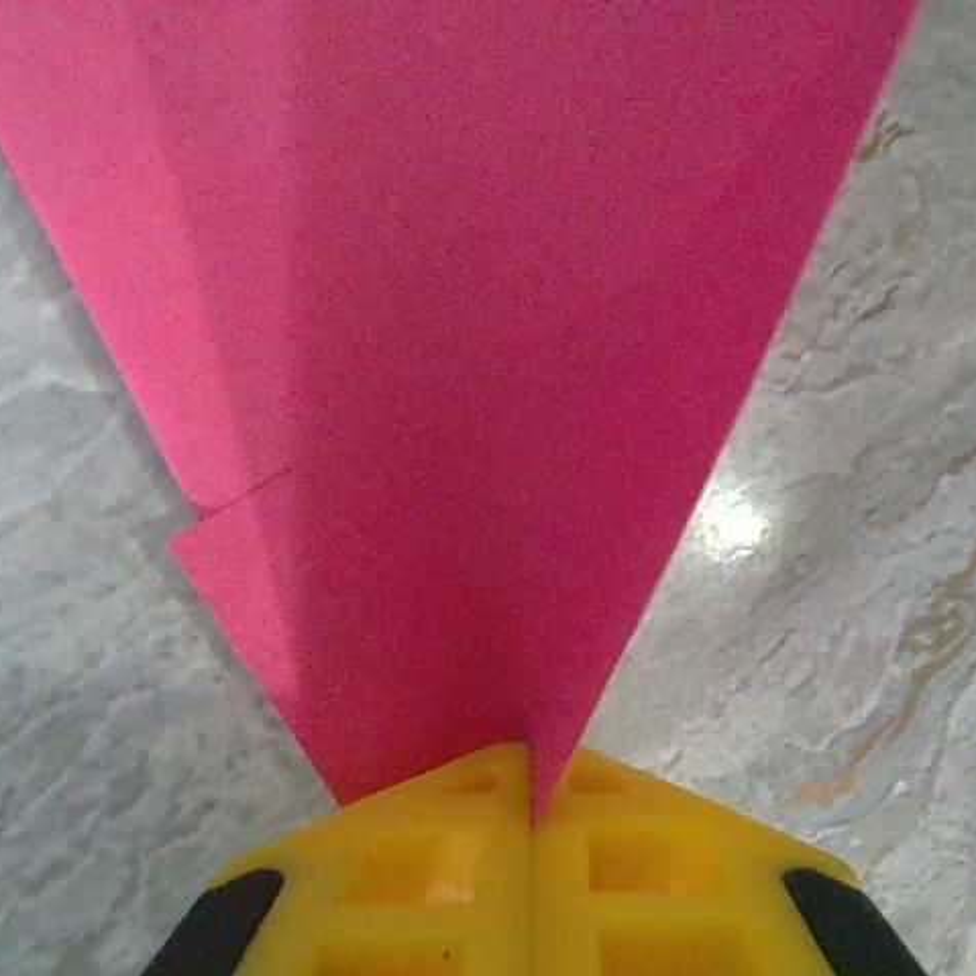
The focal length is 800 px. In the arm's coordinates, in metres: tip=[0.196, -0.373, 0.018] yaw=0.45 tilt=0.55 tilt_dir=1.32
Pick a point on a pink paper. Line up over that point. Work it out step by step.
Pink paper: at (432, 274)
Going straight down, the gripper lands at: (520, 782)
Offset right in the picture ≈ -0.011 m
Offset up in the picture ≈ 0.058 m
Picture right, in the arm's axes = (cos(yaw), sin(yaw)) = (cos(0.45), sin(0.45)) = (0.900, 0.435)
Picture up, in the arm's axes = (-sin(yaw), cos(yaw)) = (-0.435, 0.900)
Move = offset right × picture right + offset up × picture up = -0.011 × (0.900, 0.435) + 0.058 × (-0.435, 0.900) = (-0.035, 0.047) m
New position = tip + move = (0.196, -0.373) + (-0.035, 0.047) = (0.161, -0.326) m
Distance to move = √((-0.035)² + 0.047²) = 0.059 m
Lined up before moving (within 0.02 m)? 0.059 ≥ 0.02, so no
